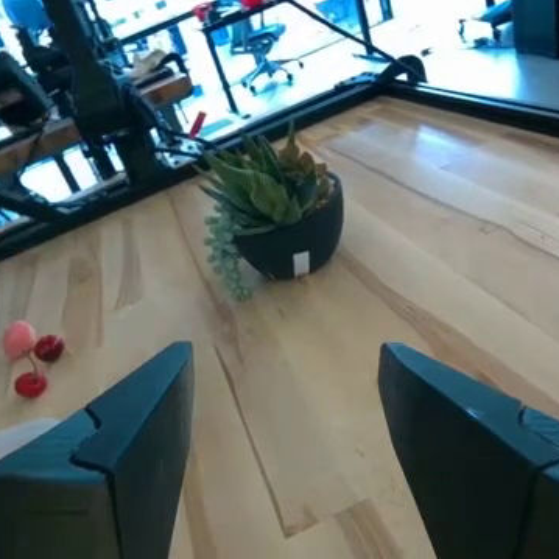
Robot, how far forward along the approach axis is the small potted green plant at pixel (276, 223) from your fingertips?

Close to 10.4 in.

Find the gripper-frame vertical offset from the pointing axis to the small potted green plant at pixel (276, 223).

It's 1.4 in down in the gripper's frame.

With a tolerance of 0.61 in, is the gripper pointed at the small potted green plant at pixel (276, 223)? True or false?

False

